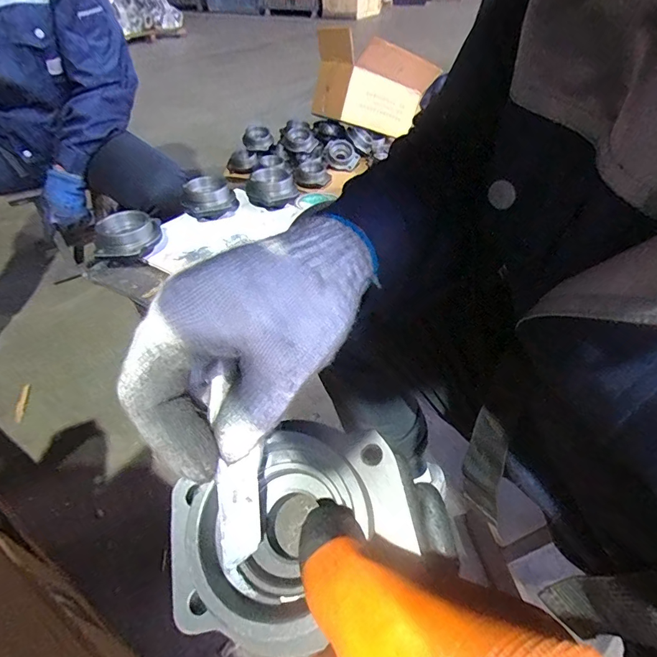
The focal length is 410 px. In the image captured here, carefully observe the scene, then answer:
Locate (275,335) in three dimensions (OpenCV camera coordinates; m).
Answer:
(-0.021, 0.003, 0.161)

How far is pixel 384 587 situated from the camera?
0.138 m

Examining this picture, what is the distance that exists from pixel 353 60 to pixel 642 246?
1445mm

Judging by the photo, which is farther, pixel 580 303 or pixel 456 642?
pixel 580 303

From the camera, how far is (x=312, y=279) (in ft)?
0.549

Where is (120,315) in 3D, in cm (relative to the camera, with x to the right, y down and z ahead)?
(-52.0, -3.2, 102.4)

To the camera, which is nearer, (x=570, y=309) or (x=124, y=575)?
(x=570, y=309)

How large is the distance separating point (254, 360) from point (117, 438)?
2.307 feet

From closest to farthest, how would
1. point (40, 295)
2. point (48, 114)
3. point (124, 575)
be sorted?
point (124, 575) → point (48, 114) → point (40, 295)

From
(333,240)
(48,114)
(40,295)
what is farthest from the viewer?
(40,295)

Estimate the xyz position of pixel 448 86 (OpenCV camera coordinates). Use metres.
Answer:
(0.078, -0.156, 0.264)

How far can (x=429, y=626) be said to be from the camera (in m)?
0.128

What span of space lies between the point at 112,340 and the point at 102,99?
0.526m

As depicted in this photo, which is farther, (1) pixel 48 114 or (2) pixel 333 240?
(1) pixel 48 114

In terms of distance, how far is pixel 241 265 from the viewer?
16.2cm

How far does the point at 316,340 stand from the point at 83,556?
2.059 feet

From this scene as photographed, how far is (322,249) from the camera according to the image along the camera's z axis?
7.00 inches

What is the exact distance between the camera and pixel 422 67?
1.443 m

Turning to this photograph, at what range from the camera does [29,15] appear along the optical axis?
0.750 m

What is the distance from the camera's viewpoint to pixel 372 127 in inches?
57.89

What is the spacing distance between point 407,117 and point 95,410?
1.401 metres

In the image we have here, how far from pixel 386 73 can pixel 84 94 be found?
95.2 centimetres

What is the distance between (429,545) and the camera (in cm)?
20.6
